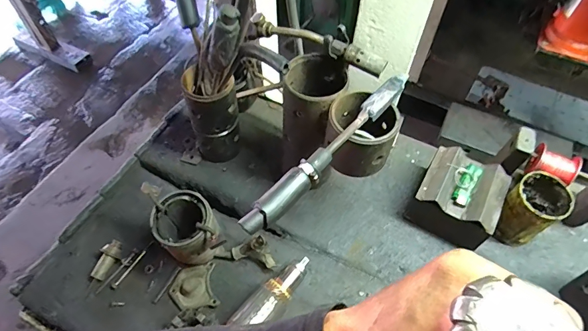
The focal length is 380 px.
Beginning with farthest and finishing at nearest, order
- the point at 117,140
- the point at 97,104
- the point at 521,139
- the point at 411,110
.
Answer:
the point at 97,104 → the point at 117,140 → the point at 411,110 → the point at 521,139

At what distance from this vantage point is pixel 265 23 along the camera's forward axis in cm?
56.2

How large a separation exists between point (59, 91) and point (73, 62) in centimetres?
20.7

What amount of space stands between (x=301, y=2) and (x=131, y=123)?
108.6 centimetres

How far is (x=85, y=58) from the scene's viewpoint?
8.331ft

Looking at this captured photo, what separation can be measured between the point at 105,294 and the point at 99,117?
200.9cm

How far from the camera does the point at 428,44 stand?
1045 mm

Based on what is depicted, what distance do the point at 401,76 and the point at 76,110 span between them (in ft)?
7.773

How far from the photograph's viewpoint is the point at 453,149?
0.627 metres

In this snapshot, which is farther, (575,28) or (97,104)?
(97,104)

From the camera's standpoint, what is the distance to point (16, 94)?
2.387 metres

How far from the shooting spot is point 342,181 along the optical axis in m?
0.689

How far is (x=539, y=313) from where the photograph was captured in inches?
5.97

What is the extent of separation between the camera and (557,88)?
4.474ft

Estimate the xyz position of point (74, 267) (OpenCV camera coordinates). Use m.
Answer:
(-0.349, 0.162, 0.605)

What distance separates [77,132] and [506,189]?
90.05 inches

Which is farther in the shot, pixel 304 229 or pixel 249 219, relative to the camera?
pixel 304 229

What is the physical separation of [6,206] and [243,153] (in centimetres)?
191.1

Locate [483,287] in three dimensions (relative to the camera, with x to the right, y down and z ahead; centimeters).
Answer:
(8.0, 5.2, 16.1)

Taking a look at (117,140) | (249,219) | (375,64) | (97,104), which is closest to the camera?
(249,219)

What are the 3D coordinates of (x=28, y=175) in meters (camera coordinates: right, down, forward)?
(-1.459, 0.057, 2.093)

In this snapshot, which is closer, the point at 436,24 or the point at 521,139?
the point at 521,139

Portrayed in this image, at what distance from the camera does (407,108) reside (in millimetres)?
1271
